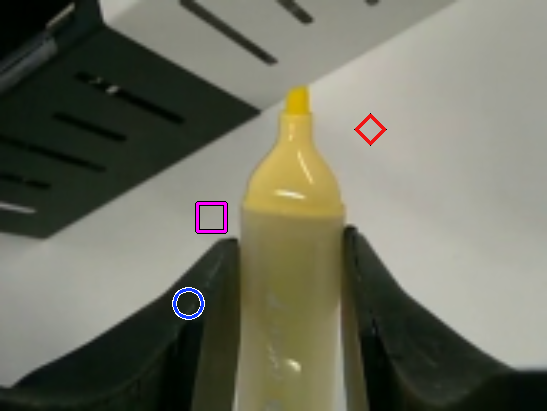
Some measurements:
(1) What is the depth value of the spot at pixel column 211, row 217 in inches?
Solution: 15.3
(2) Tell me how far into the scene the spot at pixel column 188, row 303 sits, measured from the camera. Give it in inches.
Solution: 4.1
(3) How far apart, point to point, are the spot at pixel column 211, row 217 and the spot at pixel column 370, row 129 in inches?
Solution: 4.3
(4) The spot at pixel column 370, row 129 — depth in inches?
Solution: 13.6
